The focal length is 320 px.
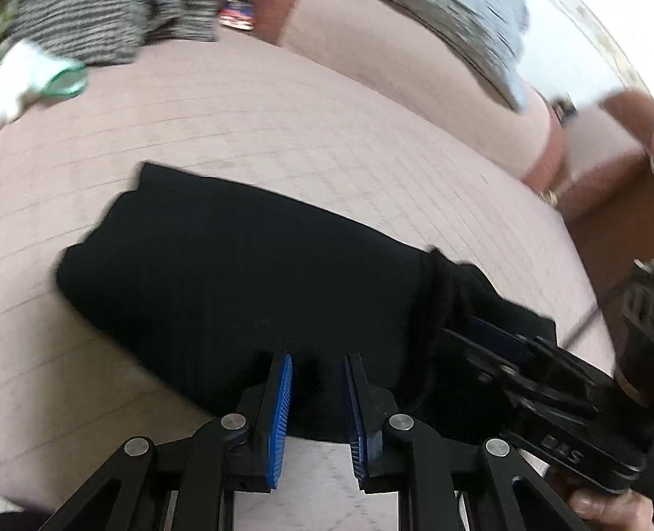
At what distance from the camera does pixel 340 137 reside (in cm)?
33.7

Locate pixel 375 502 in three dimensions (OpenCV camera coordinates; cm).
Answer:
(2.7, 12.4, 13.2)

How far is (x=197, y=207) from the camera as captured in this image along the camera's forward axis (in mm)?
156

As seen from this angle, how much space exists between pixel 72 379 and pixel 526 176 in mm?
851

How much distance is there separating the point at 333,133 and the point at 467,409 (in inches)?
11.93

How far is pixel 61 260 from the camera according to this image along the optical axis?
10.8 cm

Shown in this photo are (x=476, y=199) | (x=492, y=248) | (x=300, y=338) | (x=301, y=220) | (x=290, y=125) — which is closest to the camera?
(x=300, y=338)

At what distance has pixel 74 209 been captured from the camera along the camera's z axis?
0.481 feet

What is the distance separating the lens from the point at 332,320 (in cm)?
15.3

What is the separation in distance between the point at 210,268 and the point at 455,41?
654 mm

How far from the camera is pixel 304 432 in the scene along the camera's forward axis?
125mm

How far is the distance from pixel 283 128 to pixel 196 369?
25.6 centimetres

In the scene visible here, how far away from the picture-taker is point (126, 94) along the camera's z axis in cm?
23.3

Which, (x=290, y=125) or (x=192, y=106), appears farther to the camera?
(x=290, y=125)

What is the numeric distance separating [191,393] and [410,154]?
38.4 centimetres

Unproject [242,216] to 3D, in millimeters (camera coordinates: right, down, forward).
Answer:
(-45, -27, 165)

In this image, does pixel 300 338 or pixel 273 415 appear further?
pixel 300 338

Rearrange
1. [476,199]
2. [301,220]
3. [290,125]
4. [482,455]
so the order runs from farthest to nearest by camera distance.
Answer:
[476,199], [290,125], [301,220], [482,455]

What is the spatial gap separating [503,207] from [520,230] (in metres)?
0.047

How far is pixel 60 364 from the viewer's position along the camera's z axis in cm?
10.3

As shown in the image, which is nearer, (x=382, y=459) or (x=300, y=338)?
(x=382, y=459)

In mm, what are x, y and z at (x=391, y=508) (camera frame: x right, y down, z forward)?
(37, 131, 133)

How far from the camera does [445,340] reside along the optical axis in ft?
0.534
